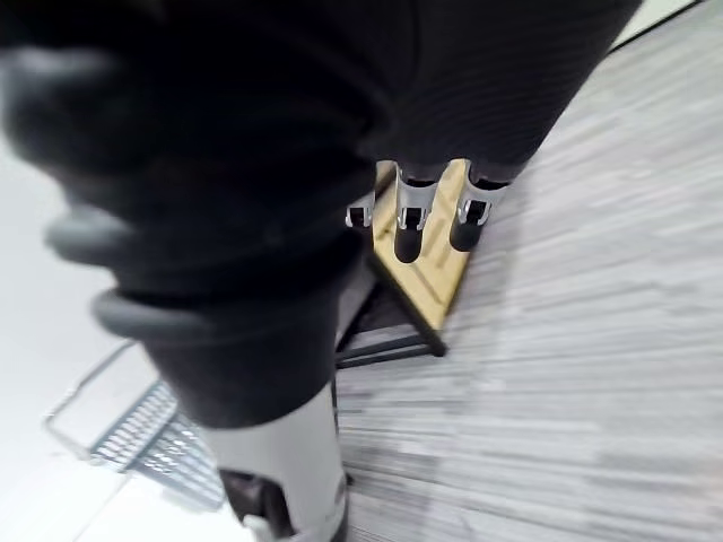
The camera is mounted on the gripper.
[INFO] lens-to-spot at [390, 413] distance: 0.899 m
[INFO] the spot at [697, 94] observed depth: 1.066 m
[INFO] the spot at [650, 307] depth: 0.703 m
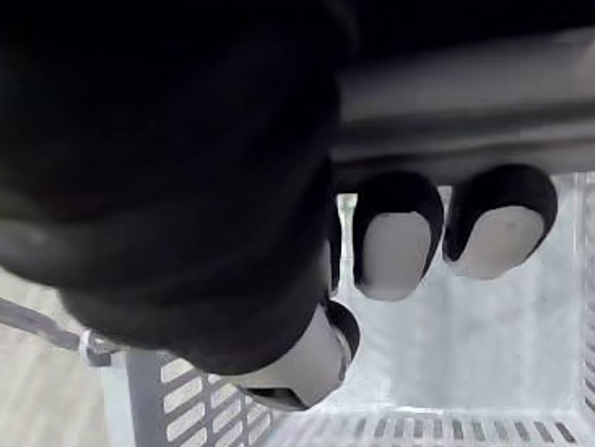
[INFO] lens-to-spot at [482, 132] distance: 0.074 m
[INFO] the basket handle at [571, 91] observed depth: 0.068 m
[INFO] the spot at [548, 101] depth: 0.069 m
